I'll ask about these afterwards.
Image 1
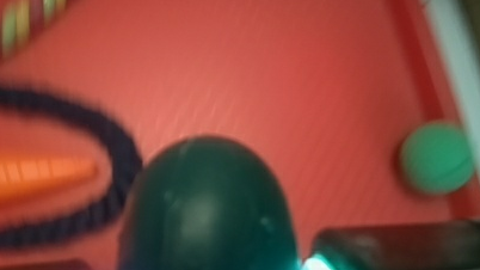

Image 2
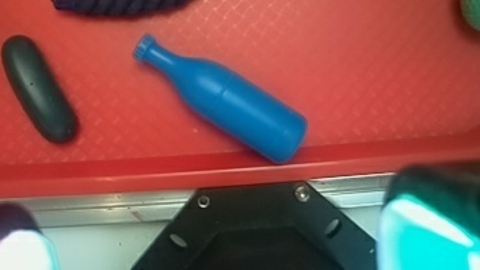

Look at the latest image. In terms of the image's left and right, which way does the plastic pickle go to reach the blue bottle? Right
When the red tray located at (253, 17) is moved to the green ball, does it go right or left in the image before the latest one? Right
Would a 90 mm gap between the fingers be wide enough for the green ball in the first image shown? Yes
